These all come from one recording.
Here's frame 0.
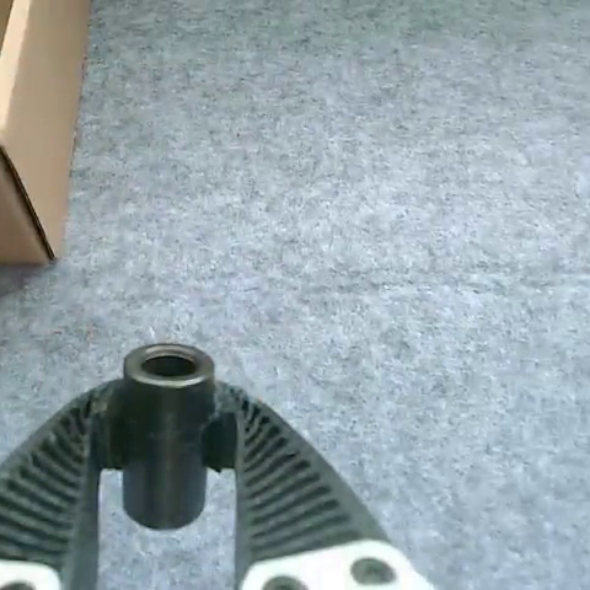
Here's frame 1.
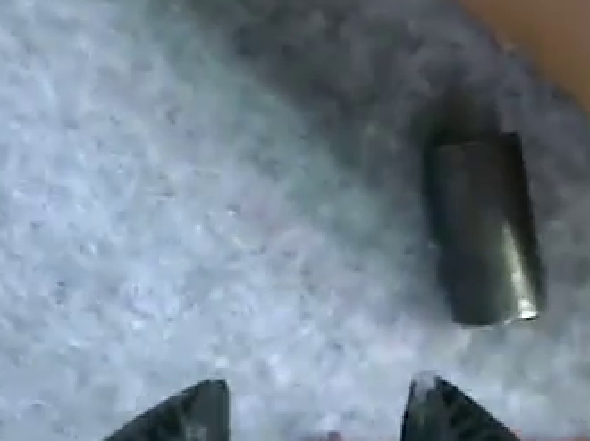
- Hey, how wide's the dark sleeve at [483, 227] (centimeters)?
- about 1.9 centimetres
